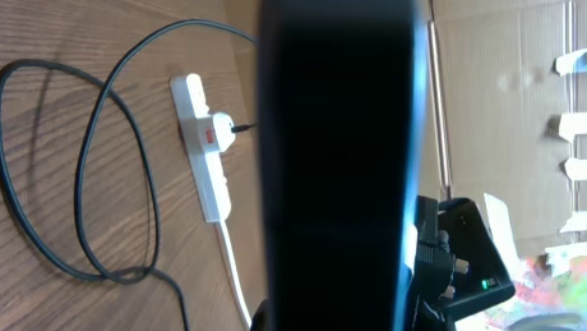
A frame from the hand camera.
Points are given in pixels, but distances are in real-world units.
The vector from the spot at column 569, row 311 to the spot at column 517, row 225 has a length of 303 mm.
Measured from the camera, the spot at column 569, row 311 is 1040 mm away.
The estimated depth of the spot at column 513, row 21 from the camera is 873 mm.
